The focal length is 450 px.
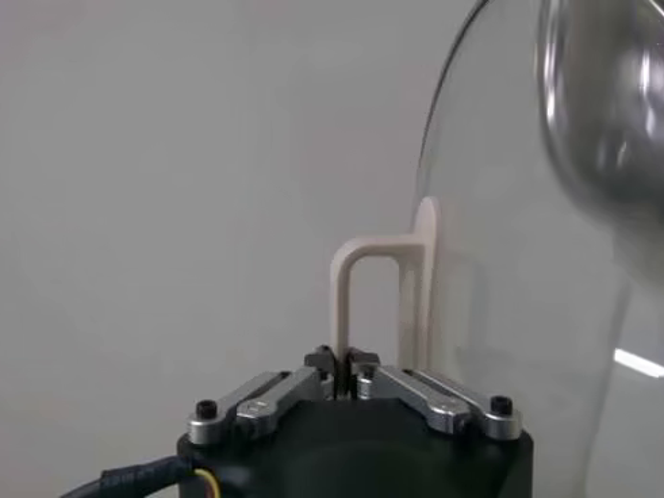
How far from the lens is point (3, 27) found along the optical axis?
52.5 cm

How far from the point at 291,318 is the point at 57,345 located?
1.077 ft

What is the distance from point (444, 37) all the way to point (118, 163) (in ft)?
1.345

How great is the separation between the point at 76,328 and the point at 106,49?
1.172 feet

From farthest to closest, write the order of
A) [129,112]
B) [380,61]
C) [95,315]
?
[95,315] > [129,112] > [380,61]

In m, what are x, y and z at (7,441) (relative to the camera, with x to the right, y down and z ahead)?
(-0.470, 0.279, 0.618)

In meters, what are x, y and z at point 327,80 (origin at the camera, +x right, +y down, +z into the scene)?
(-0.005, -0.188, 0.498)

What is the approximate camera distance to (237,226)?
540 millimetres

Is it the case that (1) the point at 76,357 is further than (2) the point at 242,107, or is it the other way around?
(1) the point at 76,357

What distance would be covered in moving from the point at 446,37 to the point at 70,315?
0.579 metres

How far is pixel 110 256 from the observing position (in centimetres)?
56.5

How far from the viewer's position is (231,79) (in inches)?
20.11

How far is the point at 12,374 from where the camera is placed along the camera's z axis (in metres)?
0.599

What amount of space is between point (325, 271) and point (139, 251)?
0.239 m

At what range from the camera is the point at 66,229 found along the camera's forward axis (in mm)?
564

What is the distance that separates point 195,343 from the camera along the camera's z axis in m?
0.570

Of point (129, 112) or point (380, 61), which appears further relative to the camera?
point (129, 112)

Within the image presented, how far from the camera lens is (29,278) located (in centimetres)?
58.0

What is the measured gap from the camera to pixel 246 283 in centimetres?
55.1

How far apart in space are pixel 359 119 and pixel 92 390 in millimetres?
504

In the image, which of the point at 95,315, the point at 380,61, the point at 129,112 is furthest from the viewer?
the point at 95,315

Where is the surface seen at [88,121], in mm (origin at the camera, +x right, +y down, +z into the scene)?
(-301, -158, 537)

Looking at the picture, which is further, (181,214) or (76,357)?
(76,357)
